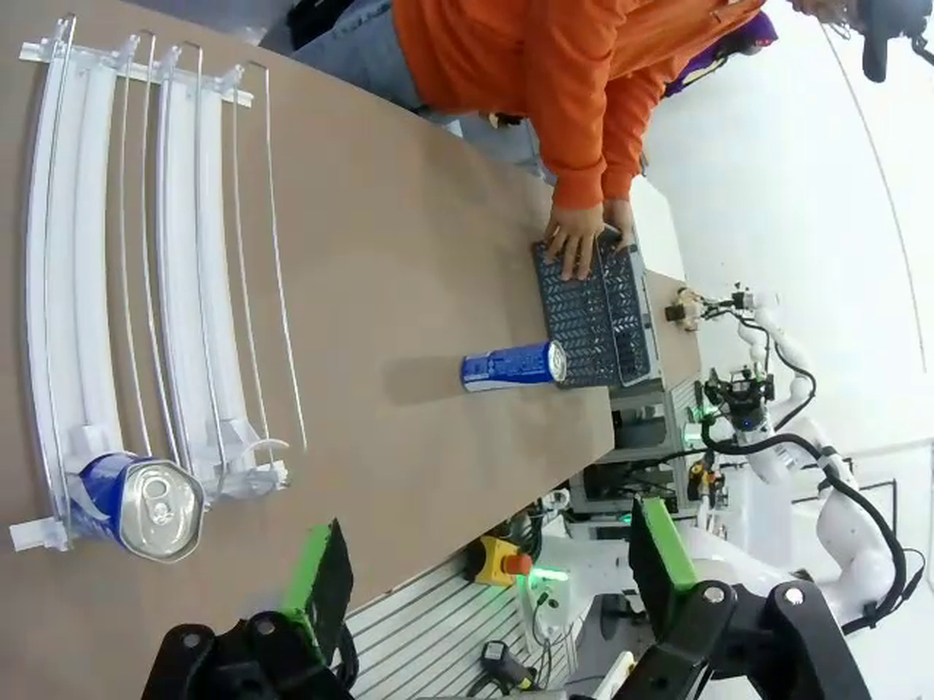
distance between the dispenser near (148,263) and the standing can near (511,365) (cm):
44
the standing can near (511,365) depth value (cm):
66
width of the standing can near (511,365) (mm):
48
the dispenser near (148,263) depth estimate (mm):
353
